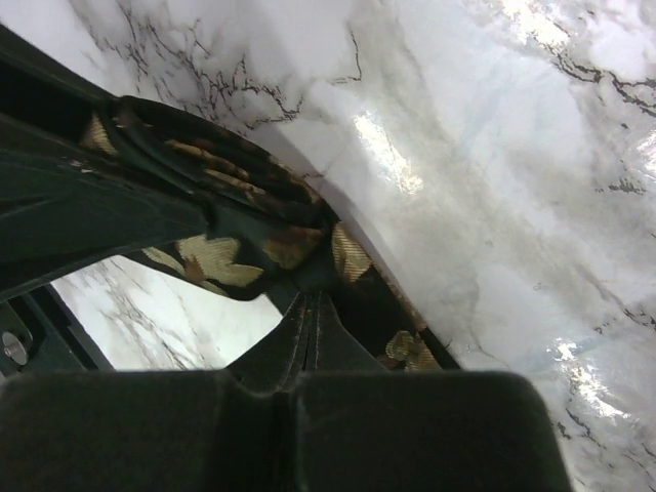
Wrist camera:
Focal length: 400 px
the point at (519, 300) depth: 13 centimetres.
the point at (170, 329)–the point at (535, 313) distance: 18 centimetres.
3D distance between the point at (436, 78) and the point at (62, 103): 10 centimetres.
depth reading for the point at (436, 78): 12 centimetres.
